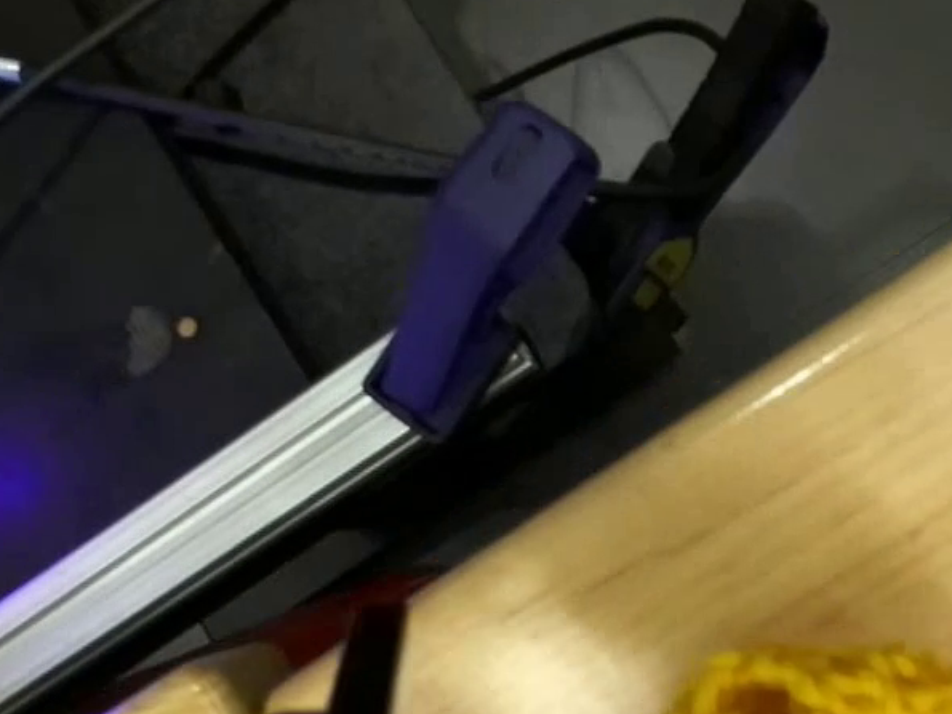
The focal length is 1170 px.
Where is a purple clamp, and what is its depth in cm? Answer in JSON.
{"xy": [519, 184], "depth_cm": 24.9}
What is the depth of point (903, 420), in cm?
21.5
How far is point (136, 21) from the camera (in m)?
0.352
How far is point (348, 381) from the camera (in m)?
0.306
